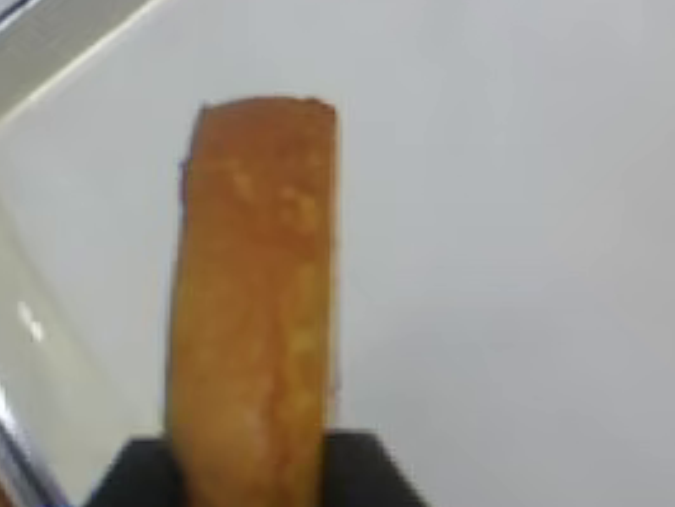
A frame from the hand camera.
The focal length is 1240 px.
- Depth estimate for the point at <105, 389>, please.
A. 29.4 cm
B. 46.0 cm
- A.
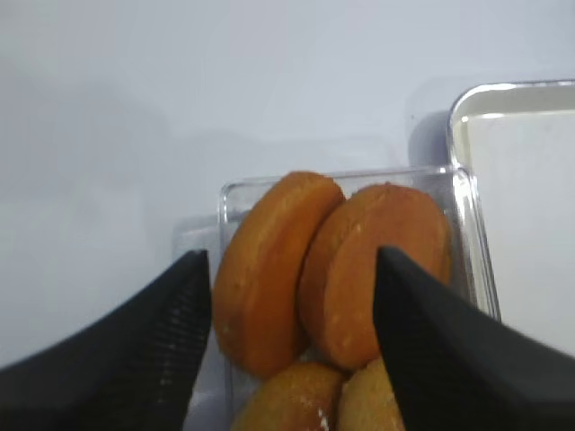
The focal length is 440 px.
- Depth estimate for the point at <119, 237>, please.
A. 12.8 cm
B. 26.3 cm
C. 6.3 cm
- B.
